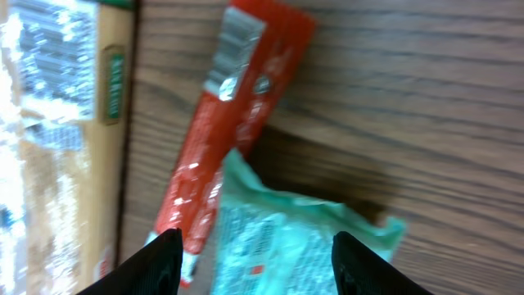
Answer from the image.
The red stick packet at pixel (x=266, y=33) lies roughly 3 in from the fingertips.
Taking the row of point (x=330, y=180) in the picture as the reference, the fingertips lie below it.
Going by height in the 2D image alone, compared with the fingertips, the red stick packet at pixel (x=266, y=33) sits higher.
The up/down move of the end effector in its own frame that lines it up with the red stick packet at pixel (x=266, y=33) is 3 in up.
